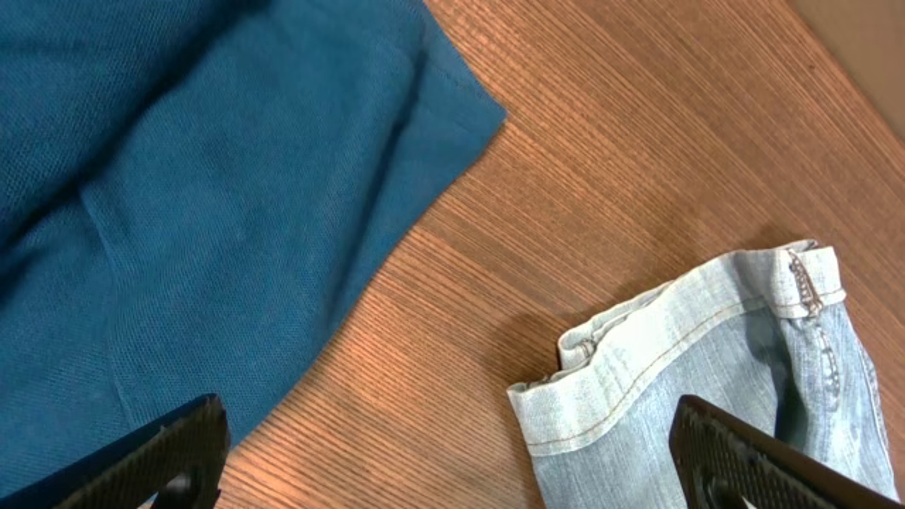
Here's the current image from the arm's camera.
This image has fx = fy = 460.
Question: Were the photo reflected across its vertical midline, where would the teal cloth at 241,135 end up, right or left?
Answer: right

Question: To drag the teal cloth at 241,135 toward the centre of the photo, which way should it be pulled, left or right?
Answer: right

